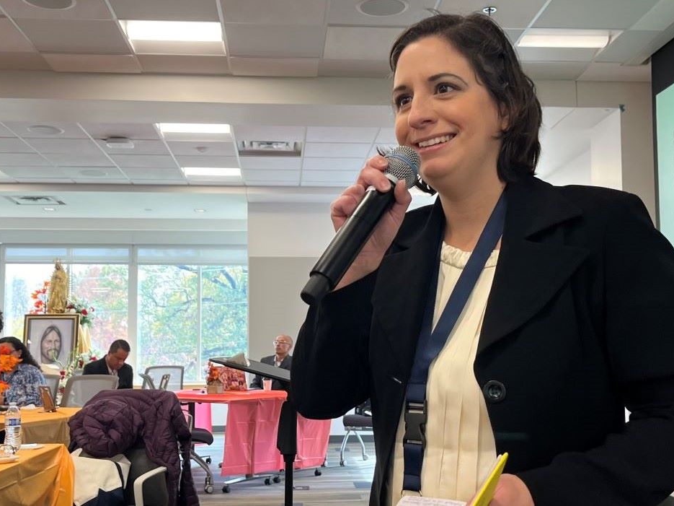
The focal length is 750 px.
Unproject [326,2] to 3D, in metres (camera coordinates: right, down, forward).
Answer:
(-0.07, -1.76, 5.25)

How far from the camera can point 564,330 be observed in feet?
3.04

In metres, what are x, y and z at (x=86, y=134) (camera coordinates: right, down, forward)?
(-2.78, -1.31, 8.30)

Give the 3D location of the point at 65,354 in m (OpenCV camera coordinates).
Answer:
(-4.18, 1.57, 11.52)

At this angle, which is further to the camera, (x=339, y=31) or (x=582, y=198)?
(x=339, y=31)

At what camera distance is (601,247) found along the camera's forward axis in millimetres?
962

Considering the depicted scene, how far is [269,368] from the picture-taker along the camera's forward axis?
2.32 metres

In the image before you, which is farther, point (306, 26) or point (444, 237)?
point (306, 26)

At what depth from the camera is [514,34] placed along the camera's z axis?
19.1 ft

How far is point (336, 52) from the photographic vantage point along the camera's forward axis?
6176 millimetres

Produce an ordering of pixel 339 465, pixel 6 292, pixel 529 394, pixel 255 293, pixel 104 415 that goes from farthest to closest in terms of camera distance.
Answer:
pixel 6 292 → pixel 255 293 → pixel 339 465 → pixel 104 415 → pixel 529 394

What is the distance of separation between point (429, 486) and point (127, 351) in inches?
328

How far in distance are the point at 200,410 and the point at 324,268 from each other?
1007cm

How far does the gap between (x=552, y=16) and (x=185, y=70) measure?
3099mm

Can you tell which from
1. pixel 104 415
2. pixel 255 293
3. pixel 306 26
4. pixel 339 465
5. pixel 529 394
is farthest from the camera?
pixel 255 293

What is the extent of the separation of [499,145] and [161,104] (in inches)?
237

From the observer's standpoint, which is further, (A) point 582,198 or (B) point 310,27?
(B) point 310,27

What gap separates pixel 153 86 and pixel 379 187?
236 inches

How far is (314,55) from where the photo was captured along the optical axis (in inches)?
245

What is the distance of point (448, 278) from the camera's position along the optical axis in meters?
1.11

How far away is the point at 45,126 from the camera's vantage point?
795 centimetres

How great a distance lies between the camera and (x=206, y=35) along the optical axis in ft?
19.5

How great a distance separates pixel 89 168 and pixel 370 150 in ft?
12.4
